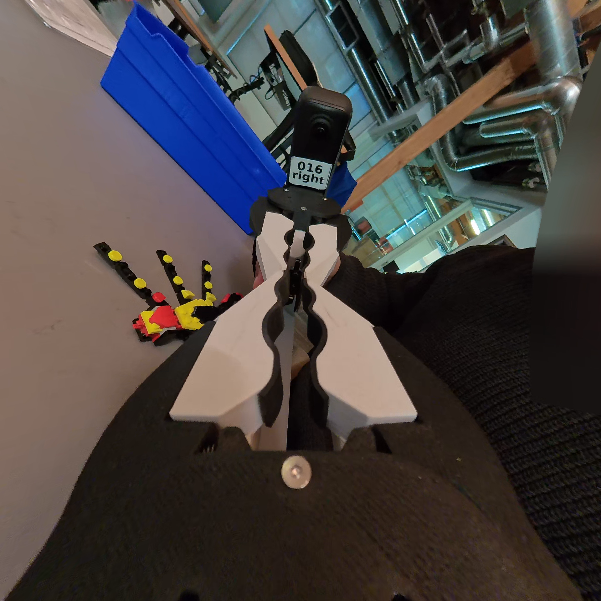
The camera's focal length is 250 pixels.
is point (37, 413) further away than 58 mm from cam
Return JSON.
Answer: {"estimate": true}
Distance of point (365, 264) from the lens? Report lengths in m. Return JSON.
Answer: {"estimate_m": 4.658}
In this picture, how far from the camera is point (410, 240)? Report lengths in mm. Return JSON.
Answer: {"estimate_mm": 3885}
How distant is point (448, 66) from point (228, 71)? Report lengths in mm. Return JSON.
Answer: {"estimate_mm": 3006}
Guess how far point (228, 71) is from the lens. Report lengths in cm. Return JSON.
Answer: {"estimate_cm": 377.8}
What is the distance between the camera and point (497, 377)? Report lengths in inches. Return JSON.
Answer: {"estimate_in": 7.9}
